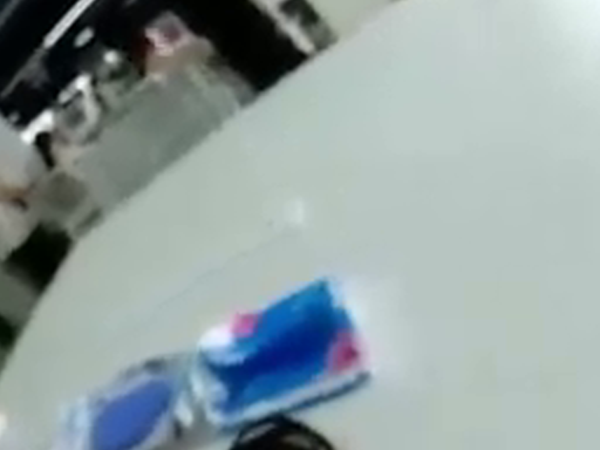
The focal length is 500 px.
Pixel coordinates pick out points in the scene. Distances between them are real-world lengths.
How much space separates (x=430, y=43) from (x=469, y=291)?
0.474 metres

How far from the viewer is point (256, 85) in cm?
298.6

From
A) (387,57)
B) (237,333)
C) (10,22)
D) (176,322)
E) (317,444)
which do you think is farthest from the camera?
(10,22)

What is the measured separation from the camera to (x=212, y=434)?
0.338m

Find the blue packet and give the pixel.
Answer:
(287,355)

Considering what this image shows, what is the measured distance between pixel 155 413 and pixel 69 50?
370.8 cm

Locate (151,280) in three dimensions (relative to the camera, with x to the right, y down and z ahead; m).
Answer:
(-0.204, 0.074, 0.659)

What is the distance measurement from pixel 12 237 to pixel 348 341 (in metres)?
3.479

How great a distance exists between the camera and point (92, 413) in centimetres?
44.9

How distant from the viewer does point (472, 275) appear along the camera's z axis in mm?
307

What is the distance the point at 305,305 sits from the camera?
0.333 metres

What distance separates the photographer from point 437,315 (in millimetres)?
301

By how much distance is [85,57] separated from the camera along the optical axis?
339.3cm

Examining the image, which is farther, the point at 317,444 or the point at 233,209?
the point at 233,209

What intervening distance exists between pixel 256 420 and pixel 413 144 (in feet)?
0.990

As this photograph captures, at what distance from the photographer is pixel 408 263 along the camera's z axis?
0.356m

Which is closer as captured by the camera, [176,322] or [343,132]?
[176,322]

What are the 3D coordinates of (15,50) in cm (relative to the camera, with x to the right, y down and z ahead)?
(-273.3, -189.7, 422.2)
